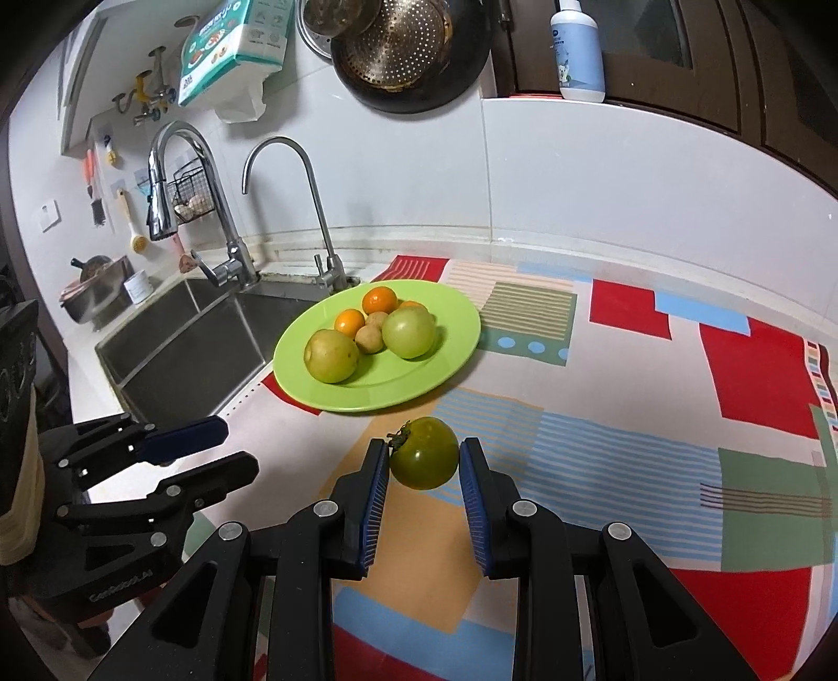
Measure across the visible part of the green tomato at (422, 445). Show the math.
Physical span ≈ 2.9 cm
Opposite edges: (420, 417), (427, 490)
Span in the image = √((427 − 420)² + (490 − 417)²) = 73 px
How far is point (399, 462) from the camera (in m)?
0.117
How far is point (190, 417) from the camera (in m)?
0.324
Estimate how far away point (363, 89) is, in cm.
31.5
